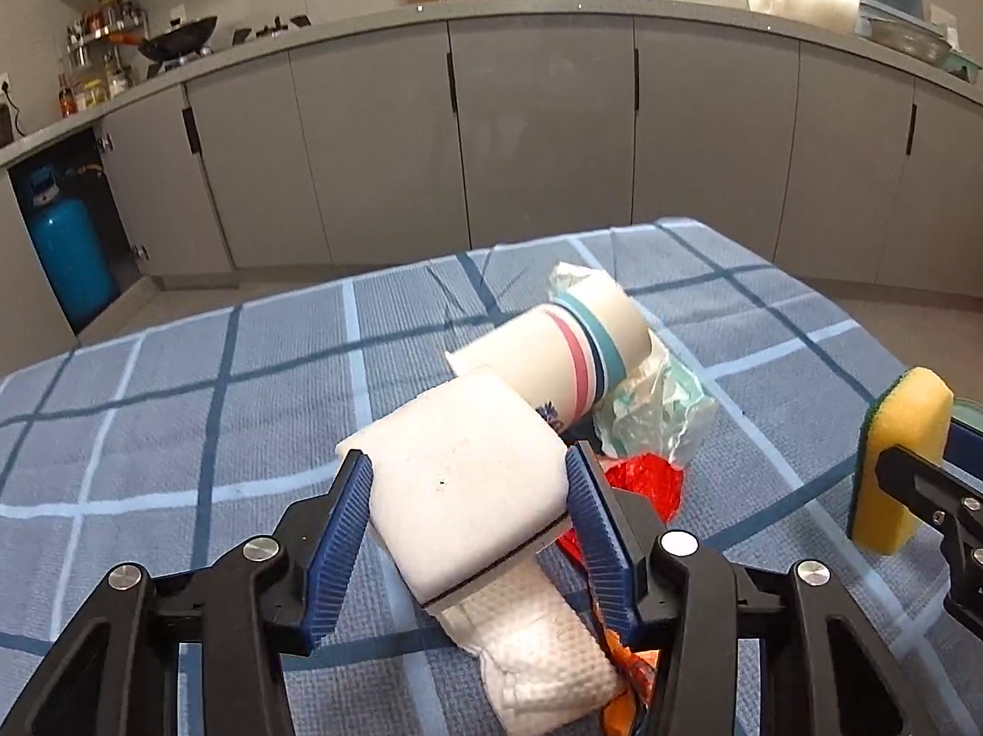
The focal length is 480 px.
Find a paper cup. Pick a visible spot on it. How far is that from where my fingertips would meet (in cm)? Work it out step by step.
Where the fingertips would meet: pixel (462, 461), depth ≈ 13.1 cm
Paper cup: pixel (561, 354), depth ≈ 21.2 cm
Forward = object depth − fingertip depth = 21.2 − 13.1 = 8.1 cm
Right of the fingertips ≈ 4.4 cm
Down from the fingertips ≈ -2.7 cm
Straight-line distance = √(forward² + right² + down²) = √(8.1² + 4.4² + (-2.7)²) = 9.6 cm
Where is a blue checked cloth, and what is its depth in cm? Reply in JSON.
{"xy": [166, 445], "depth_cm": 27.2}
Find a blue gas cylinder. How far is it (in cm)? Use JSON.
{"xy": [63, 232], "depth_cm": 120.6}
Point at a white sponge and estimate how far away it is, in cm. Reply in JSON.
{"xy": [471, 484], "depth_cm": 12.1}
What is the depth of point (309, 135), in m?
1.171
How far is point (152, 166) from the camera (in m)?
1.282
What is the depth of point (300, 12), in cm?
142.3
